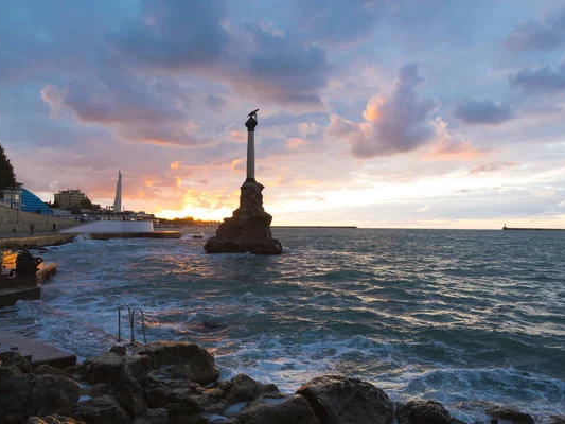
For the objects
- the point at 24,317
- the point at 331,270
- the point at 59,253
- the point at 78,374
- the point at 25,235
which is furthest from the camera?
the point at 25,235

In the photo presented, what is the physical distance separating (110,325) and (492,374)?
36.4 feet

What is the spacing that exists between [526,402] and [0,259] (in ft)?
58.1

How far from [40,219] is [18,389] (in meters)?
71.6

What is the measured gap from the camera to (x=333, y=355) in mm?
10309

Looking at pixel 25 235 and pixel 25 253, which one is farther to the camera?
pixel 25 235

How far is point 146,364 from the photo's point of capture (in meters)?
7.13

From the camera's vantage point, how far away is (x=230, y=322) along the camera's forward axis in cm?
1331

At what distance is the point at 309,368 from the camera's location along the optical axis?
924 centimetres

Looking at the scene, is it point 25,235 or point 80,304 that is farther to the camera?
point 25,235

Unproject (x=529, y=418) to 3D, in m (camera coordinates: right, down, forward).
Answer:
(4.52, 3.77, 6.83)

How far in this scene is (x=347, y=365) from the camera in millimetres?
9627

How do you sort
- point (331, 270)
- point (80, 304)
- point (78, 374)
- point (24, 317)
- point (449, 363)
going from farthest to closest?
point (331, 270) → point (80, 304) → point (24, 317) → point (449, 363) → point (78, 374)

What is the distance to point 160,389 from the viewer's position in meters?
6.29

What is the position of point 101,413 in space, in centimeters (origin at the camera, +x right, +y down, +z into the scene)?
(-260, 290, 541)

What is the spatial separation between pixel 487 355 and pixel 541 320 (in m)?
6.17

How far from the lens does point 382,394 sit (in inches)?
262

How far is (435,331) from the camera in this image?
12.7m

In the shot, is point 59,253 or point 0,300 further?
point 59,253

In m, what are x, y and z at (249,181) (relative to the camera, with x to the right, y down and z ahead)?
(-4.67, -4.27, 53.44)

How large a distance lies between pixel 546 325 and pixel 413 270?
18178 millimetres

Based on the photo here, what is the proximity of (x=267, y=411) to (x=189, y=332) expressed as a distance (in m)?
7.15

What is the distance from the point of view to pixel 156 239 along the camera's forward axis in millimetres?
79816
